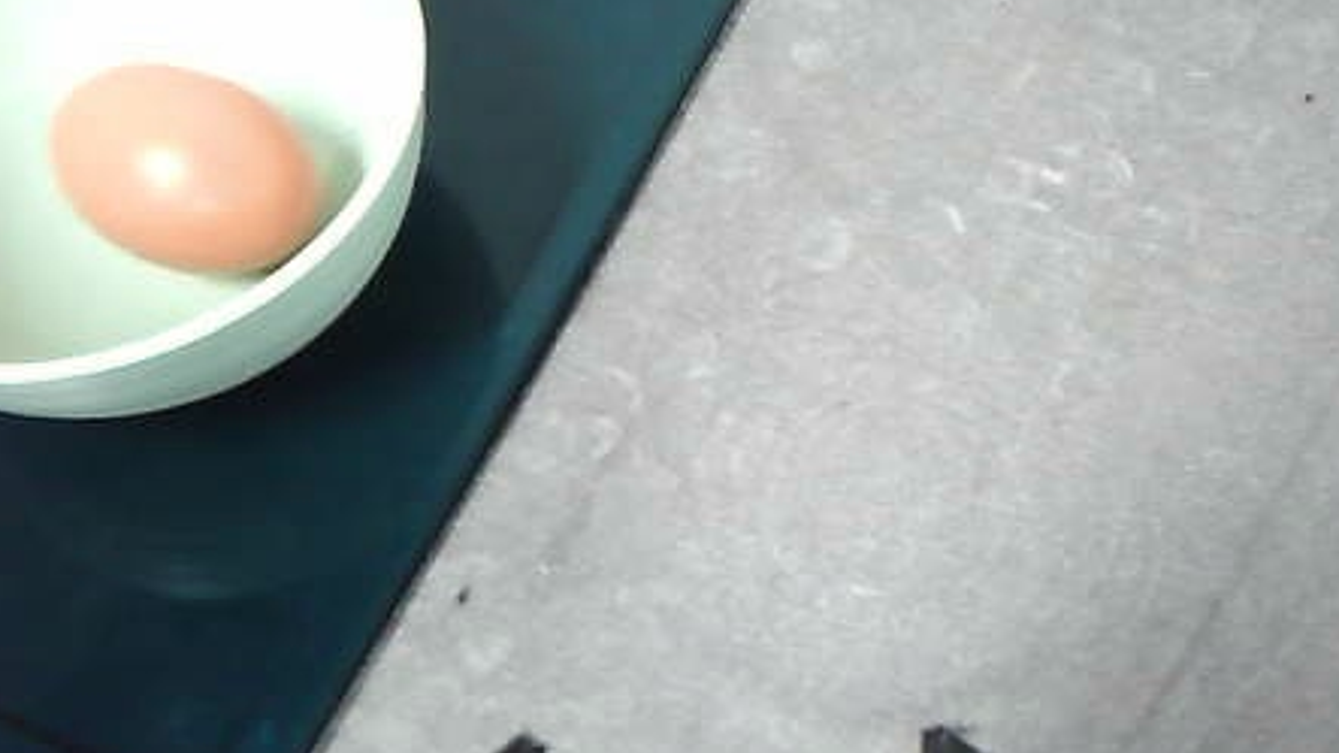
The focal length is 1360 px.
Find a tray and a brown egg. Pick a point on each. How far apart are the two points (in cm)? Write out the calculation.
Tray: pixel (119, 618), depth ≈ 28.2 cm
Brown egg: pixel (173, 158), depth ≈ 28.4 cm
Offset in the image plane ≈ 9.5 cm
Depth offset = 28.4 - 28.2 = 0.2 cm
Total distance = √(offset in the image plane² + depth offset²) = √(9.5² + 0.2²) = 9.5 cm
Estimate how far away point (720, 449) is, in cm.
30.1
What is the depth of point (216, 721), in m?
0.273
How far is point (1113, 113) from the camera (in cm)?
33.9
